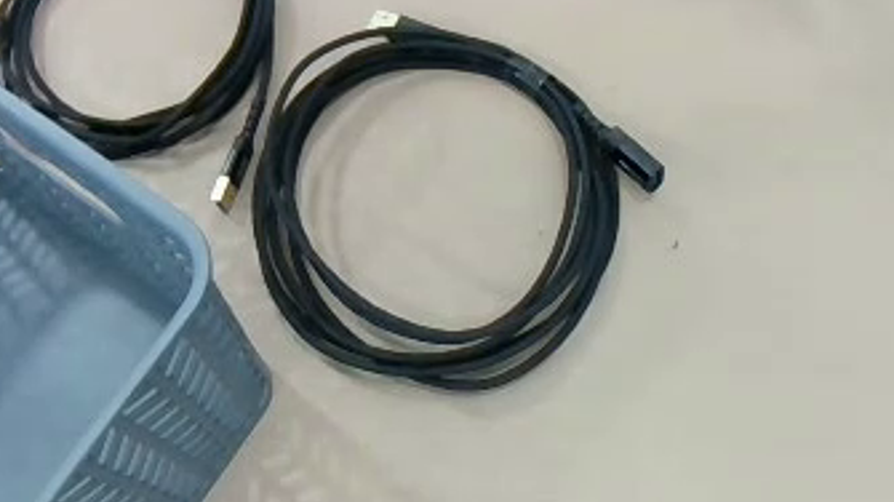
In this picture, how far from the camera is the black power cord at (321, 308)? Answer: about 16.2 inches
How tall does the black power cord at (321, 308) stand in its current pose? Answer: about 0.6 inches
